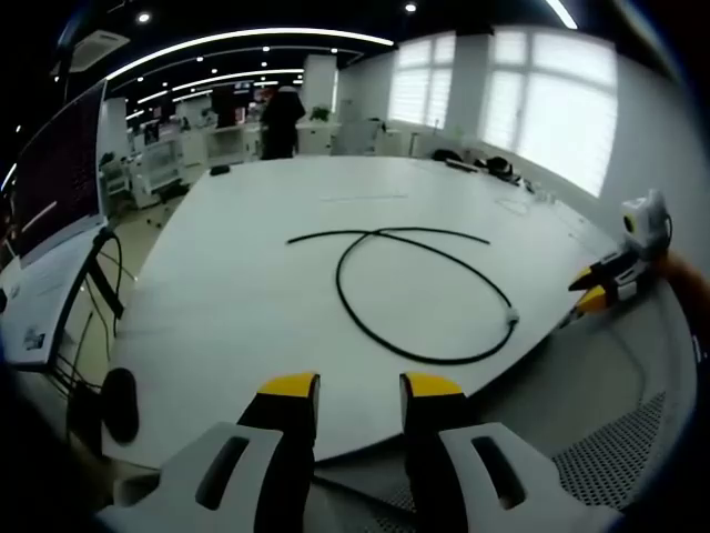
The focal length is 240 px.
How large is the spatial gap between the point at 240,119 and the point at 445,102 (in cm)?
276.9

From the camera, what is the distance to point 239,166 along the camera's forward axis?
942mm

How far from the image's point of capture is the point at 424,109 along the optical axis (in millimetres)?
2791

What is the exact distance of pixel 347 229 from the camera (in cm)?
50.3

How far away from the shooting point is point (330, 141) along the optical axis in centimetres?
276.3

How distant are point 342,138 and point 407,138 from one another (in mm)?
1904

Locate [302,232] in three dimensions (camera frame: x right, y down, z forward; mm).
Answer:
(-117, -74, 476)

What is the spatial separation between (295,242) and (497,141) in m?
2.684

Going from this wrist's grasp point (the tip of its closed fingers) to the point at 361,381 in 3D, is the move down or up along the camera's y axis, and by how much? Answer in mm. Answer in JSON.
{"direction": "down", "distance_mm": 67}

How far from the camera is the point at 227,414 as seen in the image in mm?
182

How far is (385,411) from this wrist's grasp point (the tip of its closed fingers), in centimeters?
13.4

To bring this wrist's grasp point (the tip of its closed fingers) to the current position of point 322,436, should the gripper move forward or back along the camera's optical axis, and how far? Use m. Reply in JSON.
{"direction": "forward", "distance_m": 0.067}

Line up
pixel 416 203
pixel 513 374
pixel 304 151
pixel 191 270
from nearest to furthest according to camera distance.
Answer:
1. pixel 513 374
2. pixel 191 270
3. pixel 416 203
4. pixel 304 151

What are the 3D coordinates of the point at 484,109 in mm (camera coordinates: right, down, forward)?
(1477, -1863, 1992)

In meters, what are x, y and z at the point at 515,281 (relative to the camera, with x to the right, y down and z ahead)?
(0.326, 0.028, 0.409)

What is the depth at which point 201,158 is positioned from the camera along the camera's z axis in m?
3.562

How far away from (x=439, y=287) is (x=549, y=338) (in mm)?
227

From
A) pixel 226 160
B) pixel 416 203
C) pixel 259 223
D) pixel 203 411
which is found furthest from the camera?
pixel 226 160

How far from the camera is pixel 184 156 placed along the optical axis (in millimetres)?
3431

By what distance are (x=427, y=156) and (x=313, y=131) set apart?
178.0 centimetres

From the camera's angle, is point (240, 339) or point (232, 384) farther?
point (240, 339)

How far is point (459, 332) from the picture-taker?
302mm

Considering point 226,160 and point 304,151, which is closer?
point 226,160

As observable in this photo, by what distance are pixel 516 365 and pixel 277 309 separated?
0.347 metres

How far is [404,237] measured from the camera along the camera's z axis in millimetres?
497

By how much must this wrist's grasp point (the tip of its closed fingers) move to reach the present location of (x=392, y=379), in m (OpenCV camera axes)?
(0.035, 0.067, 0.127)

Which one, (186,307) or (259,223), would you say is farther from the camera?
(259,223)
